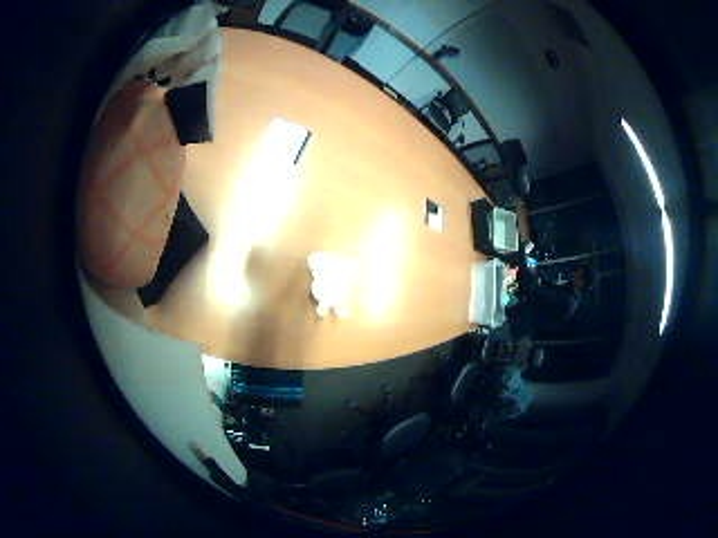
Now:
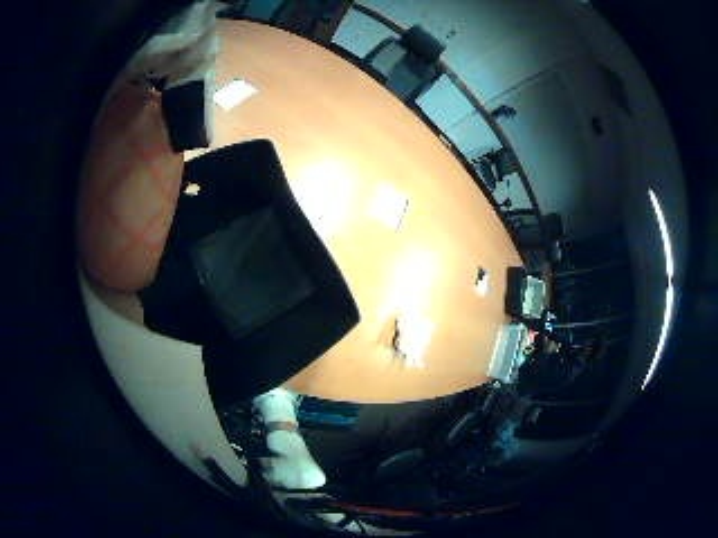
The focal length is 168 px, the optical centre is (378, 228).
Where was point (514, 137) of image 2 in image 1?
[462, 76]
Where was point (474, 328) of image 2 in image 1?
[435, 268]
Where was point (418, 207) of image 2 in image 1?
[327, 137]
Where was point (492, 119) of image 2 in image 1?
[436, 62]
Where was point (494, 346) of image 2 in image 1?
[470, 287]
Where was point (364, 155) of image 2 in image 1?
[258, 101]
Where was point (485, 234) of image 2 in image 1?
[432, 165]
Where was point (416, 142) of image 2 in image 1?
[326, 80]
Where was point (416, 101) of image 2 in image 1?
[352, 58]
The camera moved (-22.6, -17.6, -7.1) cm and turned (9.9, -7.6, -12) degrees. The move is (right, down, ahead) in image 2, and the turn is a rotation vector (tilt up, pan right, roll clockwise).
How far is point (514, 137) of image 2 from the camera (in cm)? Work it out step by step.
Same point in image 1: (462, 76)
Lens distortion: too large to triangulate
Depth by eye ≈ 192.3 cm
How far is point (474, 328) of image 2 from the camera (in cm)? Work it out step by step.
Same point in image 1: (435, 268)
Lens distortion: too large to triangulate
Depth by eye ≈ 80.6 cm
